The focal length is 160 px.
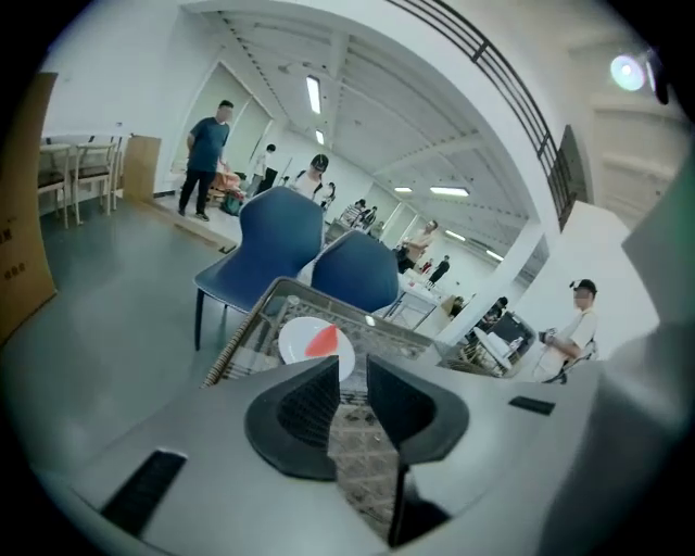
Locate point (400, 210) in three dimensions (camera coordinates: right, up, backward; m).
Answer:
(1.748, 2.261, -5.352)

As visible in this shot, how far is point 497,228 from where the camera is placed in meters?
3.071

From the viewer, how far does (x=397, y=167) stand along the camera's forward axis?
3.763 meters

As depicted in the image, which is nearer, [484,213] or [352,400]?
[352,400]

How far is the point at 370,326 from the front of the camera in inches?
19.04

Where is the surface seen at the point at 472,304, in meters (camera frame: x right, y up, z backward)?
(1.870, -0.451, -2.135)

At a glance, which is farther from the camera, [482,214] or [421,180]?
[421,180]

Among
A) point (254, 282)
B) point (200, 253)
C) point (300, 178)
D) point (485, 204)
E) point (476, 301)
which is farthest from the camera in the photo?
point (485, 204)

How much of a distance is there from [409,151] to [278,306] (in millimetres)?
3821

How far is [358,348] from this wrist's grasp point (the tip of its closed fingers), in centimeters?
29.8

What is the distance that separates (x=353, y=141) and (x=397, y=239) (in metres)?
3.438

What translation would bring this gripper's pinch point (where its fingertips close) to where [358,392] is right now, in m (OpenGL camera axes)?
(0.009, -0.171, -0.163)

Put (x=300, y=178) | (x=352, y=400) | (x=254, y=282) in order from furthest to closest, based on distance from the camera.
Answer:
(x=300, y=178), (x=254, y=282), (x=352, y=400)

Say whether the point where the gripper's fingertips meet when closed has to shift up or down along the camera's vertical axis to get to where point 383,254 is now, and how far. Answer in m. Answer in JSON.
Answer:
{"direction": "up", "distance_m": 0.154}

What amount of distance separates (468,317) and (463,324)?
133mm

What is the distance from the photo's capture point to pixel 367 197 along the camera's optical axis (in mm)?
5267

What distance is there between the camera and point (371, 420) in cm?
23.0

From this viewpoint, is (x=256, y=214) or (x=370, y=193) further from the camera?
(x=370, y=193)

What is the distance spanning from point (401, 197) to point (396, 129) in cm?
302.5

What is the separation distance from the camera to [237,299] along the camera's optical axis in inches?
21.13

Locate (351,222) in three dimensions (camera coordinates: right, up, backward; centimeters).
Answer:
(3.6, 127.1, -381.8)

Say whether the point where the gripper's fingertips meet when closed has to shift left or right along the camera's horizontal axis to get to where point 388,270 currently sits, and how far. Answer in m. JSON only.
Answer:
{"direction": "right", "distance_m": 0.182}

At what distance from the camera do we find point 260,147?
394.1cm

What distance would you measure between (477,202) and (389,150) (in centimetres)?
230.4

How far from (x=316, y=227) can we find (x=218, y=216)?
2.591 m

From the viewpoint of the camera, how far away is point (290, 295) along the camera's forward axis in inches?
15.61

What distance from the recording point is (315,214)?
0.796 meters
